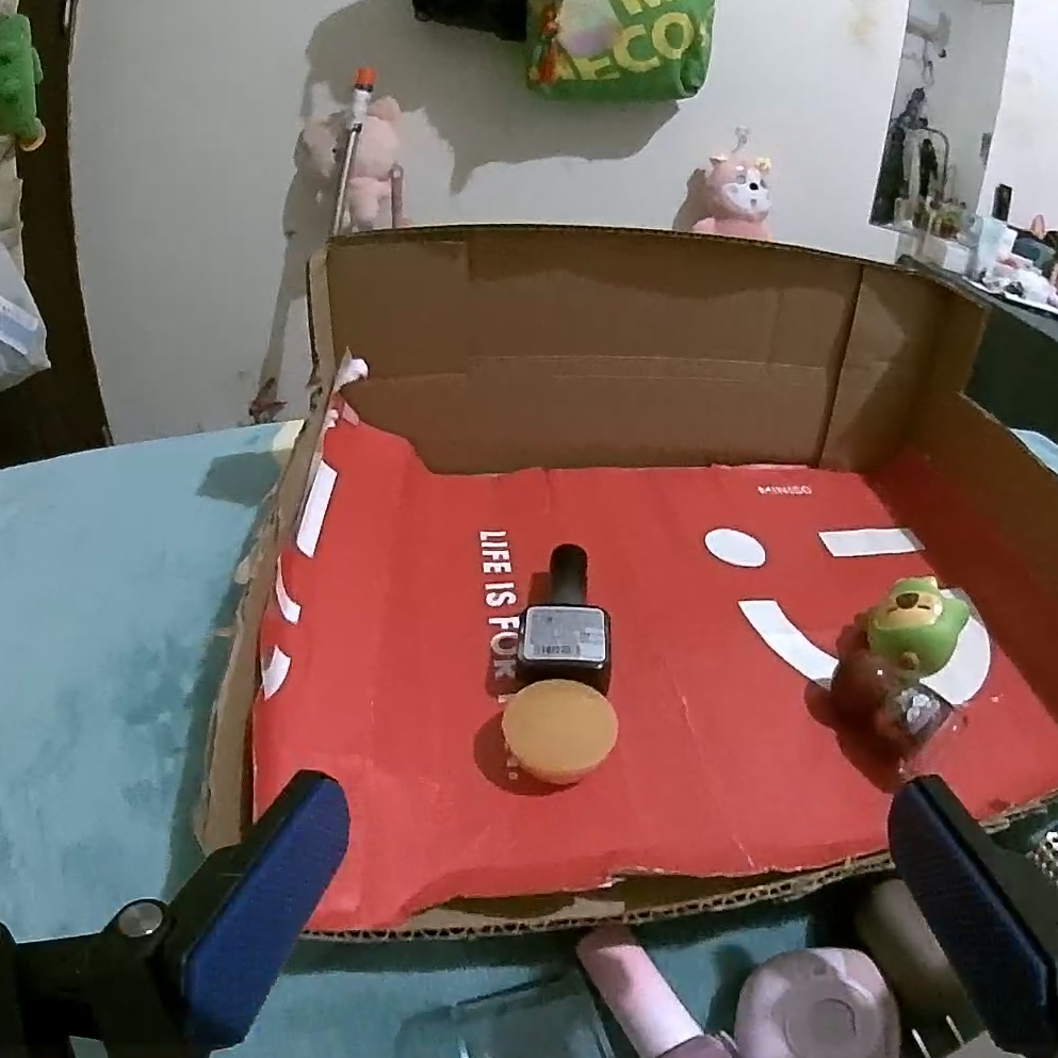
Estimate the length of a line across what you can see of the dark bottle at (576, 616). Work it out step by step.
Physical size ≈ 3.1 cm
Edges: (526, 613), (608, 619)
Apparent size = √((608 - 526)² + (619 - 613)²) = 82 px
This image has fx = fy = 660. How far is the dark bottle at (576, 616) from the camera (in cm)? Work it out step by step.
Depth = focal length × physical size / apparent size = 660 × 3.1 / 82 = 25.0 cm
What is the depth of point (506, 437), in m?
0.347
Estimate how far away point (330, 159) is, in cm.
91.5
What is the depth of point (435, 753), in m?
0.213
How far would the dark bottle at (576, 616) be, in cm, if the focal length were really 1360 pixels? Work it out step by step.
Depth = focal length × physical size / apparent size = 1360 × 3.1 / 82 = 51.4 cm
